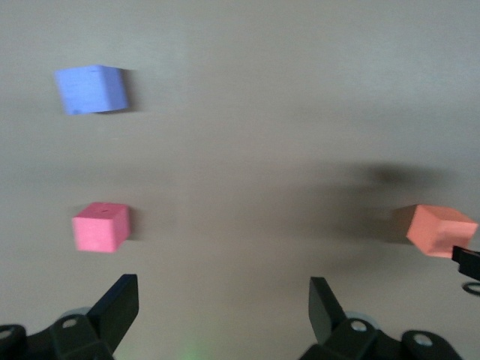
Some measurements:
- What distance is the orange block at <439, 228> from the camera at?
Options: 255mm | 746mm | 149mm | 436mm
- 436mm
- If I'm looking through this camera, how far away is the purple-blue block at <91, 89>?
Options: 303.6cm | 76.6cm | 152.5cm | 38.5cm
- 38.5cm
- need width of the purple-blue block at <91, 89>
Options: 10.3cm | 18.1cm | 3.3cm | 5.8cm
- 5.8cm
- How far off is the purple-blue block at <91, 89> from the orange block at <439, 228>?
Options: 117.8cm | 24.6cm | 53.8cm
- 53.8cm
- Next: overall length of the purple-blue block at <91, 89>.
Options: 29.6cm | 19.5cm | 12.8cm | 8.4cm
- 8.4cm
